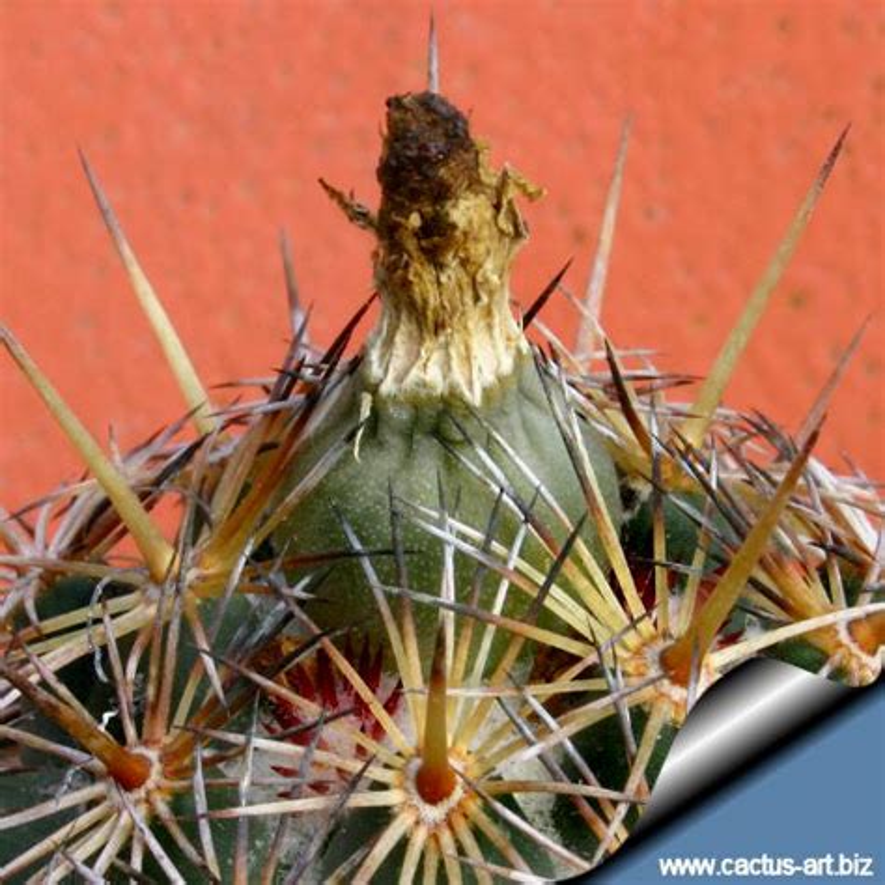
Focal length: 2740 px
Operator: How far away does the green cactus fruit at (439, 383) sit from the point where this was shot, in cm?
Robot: 17.3 centimetres.
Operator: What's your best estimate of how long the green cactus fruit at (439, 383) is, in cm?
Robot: 3.4 centimetres.
